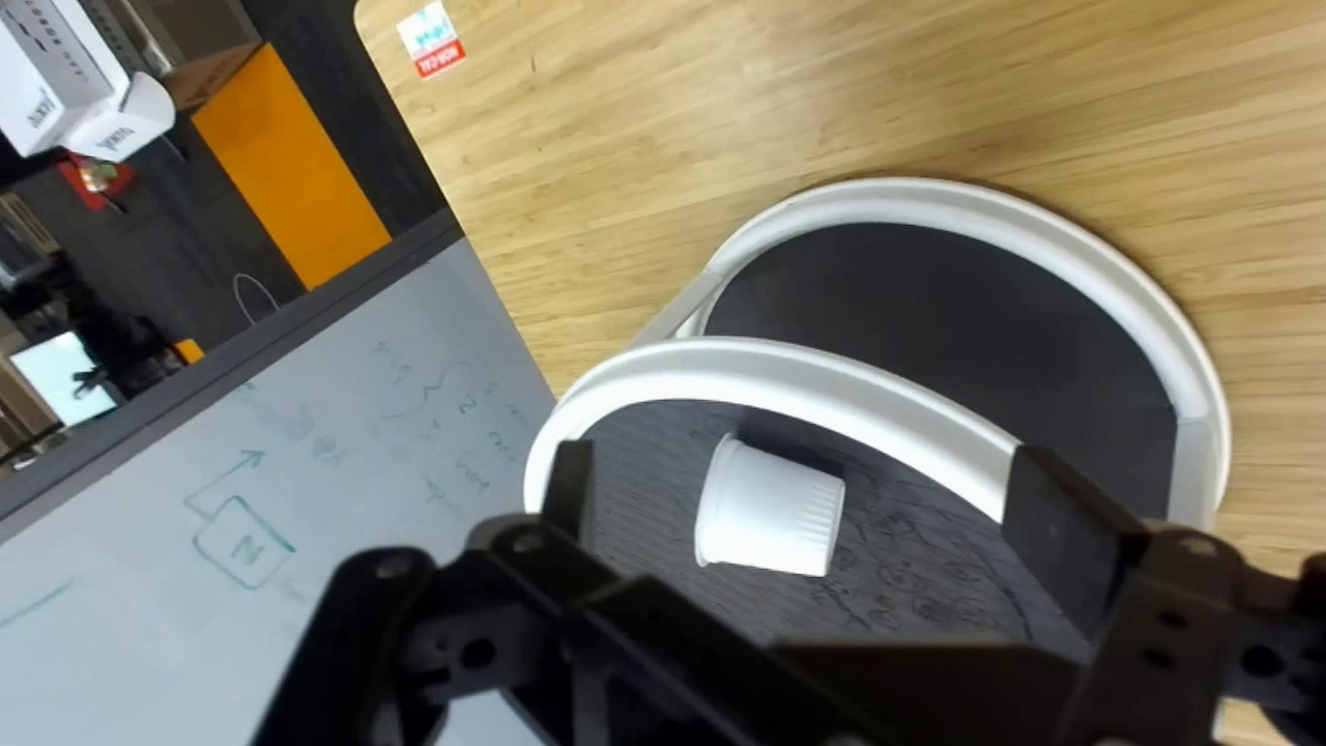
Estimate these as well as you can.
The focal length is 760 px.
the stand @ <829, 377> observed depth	25.8 cm
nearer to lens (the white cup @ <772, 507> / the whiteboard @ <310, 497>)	the white cup
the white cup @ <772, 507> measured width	4.9 cm
